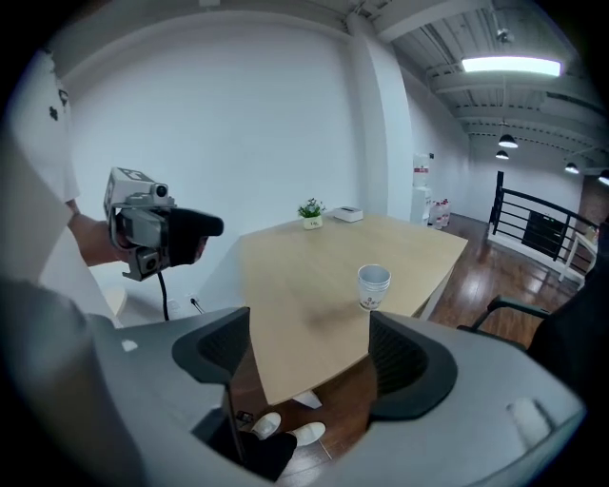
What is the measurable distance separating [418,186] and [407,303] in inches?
74.81

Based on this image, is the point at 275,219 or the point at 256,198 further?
the point at 275,219

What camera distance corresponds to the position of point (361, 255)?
0.57 metres

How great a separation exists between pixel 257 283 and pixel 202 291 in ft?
3.05

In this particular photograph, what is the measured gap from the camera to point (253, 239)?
936mm

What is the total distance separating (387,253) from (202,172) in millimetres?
1201

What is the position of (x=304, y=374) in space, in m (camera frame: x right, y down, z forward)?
(-0.001, 0.254, 0.220)

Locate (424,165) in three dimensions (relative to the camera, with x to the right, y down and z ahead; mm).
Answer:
(1536, -999, 1403)

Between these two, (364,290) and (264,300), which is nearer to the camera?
(364,290)

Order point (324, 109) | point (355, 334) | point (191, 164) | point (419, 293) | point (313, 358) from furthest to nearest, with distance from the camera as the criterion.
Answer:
point (324, 109) → point (191, 164) → point (419, 293) → point (355, 334) → point (313, 358)

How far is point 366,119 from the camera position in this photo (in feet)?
3.49

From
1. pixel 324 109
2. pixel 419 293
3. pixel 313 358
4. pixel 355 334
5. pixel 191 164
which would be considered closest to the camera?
pixel 313 358

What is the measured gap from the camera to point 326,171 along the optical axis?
1156 mm

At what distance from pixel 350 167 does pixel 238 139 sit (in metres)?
0.98

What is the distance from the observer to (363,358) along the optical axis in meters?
0.23

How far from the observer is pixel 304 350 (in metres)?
0.27

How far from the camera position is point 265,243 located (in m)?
0.83

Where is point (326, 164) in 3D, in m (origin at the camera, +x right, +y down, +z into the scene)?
(0.182, -0.670, 1.131)

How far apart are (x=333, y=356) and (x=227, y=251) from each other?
105.2cm

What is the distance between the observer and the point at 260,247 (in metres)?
0.80

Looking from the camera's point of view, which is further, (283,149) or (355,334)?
(283,149)

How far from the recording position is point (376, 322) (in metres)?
0.07

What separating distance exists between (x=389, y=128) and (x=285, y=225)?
127.6cm
